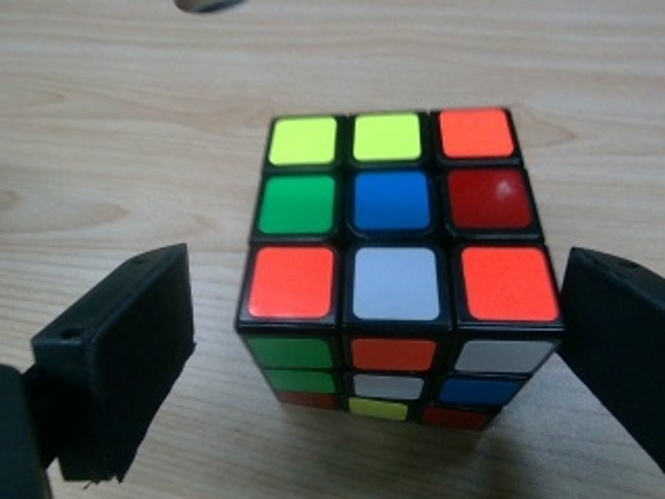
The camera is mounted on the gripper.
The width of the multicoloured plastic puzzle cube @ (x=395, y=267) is 5 cm.
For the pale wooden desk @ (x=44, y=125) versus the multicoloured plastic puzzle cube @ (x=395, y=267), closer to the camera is the multicoloured plastic puzzle cube.
